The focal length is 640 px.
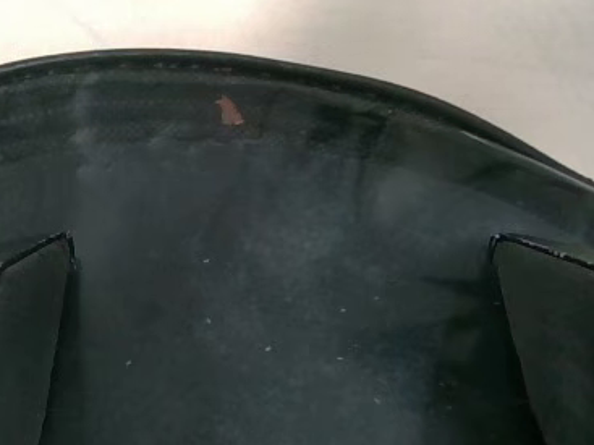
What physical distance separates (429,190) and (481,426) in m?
0.038

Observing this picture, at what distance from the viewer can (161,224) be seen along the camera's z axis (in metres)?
0.108

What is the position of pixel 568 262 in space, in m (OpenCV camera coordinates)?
(0.034, 0.005, 0.085)

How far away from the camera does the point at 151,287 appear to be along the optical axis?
10.3 cm

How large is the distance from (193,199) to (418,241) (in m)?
0.038

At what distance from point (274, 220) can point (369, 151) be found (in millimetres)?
21

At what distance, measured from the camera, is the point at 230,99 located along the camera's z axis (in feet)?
0.387

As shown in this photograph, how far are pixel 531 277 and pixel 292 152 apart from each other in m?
0.044

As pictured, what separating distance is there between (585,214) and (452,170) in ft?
0.071

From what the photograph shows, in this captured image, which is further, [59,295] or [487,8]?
[487,8]

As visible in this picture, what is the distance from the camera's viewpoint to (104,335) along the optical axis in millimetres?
99

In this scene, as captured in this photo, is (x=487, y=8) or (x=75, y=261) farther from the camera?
(x=487, y=8)

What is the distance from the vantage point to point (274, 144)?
0.377ft

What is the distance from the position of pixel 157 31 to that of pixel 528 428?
0.353ft

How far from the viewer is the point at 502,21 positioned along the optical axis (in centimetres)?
14.5

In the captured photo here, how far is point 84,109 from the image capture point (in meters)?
0.116

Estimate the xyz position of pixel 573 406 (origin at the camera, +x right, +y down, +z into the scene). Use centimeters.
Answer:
(3.4, 2.3, 8.3)

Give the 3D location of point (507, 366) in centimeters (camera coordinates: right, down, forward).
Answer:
(3.1, 2.2, 10.0)

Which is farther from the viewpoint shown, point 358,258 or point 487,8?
point 487,8

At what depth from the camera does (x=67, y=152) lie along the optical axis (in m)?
0.113

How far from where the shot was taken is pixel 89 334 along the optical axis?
0.099m
